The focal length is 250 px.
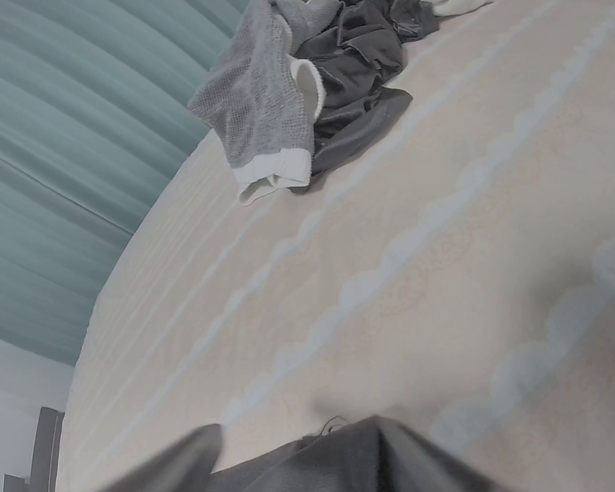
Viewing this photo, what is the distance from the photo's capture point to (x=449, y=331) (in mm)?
90

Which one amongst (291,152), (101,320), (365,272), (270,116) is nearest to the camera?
(365,272)

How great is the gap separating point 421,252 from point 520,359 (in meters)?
0.064

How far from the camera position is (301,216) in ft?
0.649

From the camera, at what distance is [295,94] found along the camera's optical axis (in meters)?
0.184

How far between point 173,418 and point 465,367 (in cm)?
22.2

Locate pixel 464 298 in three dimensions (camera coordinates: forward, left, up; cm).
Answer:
(9.3, -6.5, -1.9)

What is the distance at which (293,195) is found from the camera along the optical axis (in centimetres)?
22.5

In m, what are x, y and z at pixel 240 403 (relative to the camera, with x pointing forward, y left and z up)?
(0.132, 0.041, -0.095)

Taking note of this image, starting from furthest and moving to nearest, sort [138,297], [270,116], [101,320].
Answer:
[101,320] → [138,297] → [270,116]

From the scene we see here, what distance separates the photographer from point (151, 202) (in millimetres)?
1362

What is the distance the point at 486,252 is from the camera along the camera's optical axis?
0.097 m

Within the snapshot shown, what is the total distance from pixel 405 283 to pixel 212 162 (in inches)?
21.99

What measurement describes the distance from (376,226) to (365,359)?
0.075 meters

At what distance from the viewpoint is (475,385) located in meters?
0.073

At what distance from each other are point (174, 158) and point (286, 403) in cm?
150.2

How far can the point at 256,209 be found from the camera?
10.18 inches

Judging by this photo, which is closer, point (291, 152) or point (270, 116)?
point (291, 152)

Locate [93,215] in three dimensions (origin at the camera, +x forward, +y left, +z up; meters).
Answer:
(1.240, 1.265, 0.237)

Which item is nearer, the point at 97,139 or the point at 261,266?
the point at 261,266

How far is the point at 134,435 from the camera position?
0.636 ft

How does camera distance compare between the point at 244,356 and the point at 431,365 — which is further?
the point at 244,356

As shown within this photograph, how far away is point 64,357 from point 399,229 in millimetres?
2832
